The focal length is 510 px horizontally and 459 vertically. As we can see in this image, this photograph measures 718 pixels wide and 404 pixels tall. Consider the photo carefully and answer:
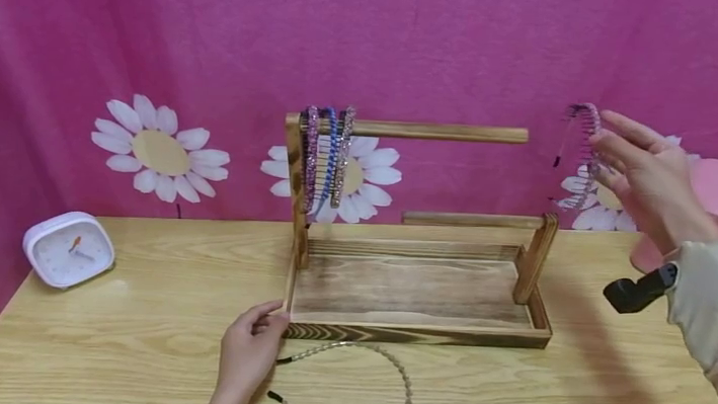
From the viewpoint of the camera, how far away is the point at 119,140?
0.641m

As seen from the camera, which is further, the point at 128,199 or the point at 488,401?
the point at 128,199

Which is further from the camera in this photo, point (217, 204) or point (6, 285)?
point (217, 204)

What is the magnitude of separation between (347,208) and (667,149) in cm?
39.5

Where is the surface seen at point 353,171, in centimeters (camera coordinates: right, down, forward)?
(-0.9, -4.5, 68.1)

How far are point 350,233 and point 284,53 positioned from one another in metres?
0.284

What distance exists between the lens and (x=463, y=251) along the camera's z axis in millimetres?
676

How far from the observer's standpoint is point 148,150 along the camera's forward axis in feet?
2.143

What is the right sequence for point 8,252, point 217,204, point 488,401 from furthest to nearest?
1. point 217,204
2. point 8,252
3. point 488,401

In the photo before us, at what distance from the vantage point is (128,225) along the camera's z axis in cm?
72.3

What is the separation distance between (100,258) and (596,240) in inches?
26.55

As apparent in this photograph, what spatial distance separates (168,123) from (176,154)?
52 mm

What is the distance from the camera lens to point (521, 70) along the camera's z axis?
58.4cm

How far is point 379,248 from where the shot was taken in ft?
2.191

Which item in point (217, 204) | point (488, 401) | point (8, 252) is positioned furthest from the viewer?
point (217, 204)

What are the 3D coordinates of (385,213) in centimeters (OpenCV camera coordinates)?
(3.7, 1.8, 72.6)

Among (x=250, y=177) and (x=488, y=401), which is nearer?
(x=488, y=401)

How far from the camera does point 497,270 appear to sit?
674 mm

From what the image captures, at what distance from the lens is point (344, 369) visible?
547 mm

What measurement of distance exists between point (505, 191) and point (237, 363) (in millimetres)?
428

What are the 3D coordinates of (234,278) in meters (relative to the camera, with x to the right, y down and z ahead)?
(-0.161, 0.110, 0.648)

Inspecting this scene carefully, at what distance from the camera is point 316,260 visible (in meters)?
0.681

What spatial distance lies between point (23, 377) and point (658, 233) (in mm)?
639
